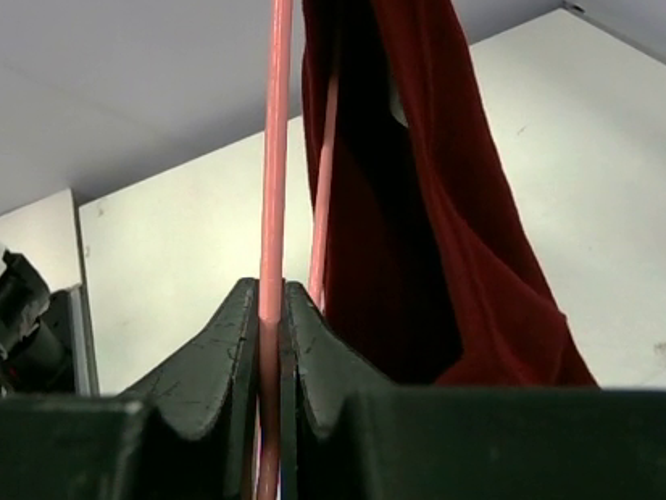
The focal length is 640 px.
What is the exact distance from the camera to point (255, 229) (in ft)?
2.261

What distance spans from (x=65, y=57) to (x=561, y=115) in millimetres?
566

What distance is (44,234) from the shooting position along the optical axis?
2.445 feet

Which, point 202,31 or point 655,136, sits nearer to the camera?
point 655,136

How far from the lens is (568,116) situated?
71.9cm

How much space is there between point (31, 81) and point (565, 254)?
23.49 inches

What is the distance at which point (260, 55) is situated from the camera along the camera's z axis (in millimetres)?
785

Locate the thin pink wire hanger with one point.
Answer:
(278, 63)

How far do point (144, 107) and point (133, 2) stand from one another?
13.4 centimetres

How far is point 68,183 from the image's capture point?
2.603ft

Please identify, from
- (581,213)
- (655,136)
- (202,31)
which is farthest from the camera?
(202,31)

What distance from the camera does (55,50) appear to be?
68.0 centimetres

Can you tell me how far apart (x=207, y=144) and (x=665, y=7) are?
0.577 meters

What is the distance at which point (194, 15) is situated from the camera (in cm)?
71.7

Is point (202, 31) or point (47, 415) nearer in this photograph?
point (47, 415)

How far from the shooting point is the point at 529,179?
26.09 inches

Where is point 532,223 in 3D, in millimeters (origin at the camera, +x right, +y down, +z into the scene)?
(188, -26, 623)

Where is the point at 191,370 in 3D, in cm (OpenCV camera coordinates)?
(-2.0, 1.7, 9.0)
